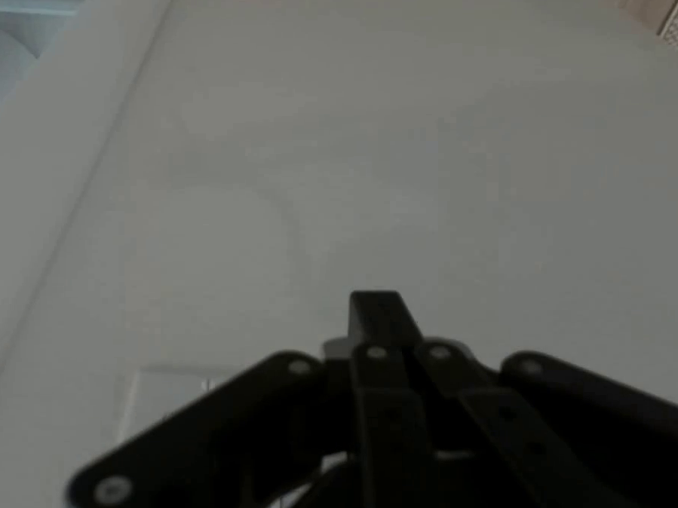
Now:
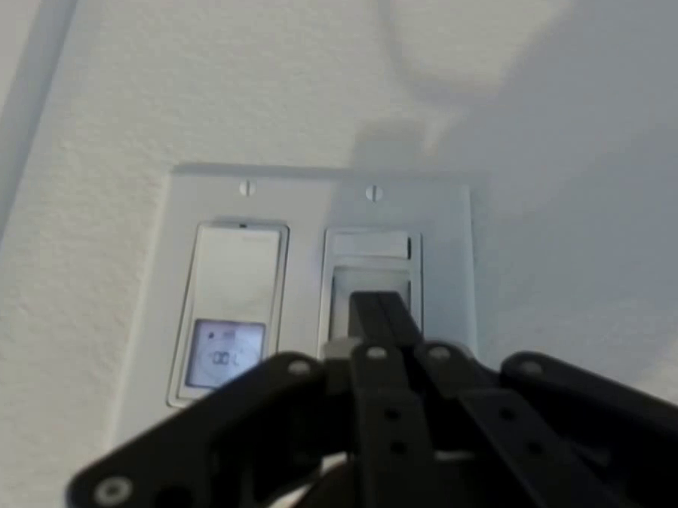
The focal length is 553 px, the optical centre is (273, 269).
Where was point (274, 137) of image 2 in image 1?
[228, 345]
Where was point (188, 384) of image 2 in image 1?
out of view
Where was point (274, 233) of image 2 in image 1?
hidden
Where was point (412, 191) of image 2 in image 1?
hidden
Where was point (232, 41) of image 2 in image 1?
[194, 271]
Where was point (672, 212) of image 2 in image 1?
hidden
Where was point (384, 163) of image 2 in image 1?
hidden
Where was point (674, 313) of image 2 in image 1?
hidden
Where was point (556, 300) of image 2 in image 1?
hidden
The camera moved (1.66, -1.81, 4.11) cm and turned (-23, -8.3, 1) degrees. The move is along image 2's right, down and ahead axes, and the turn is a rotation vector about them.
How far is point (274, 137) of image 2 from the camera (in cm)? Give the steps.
Same point in image 1: (228, 345)
Lens distortion: small
Without the rotation = (228, 345) rotated by (23, 8.3, -1) degrees = (309, 119)
Shift in x = 309 - 274 = 35 px
Pixels from centre = 309 - 273 = 36 px
Depth = (focal length · move right - pixels from centre · move ahead) / shift = (553 · 1.66 - 36 · 4.11) / 35 = (917.98 - 147.96) / 35 = 770.02 / 35 = 22.0 cm
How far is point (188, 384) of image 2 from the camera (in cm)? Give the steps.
Same point in image 1: out of view, so can't triangulate
Estimated depth ≈ 17.7 cm
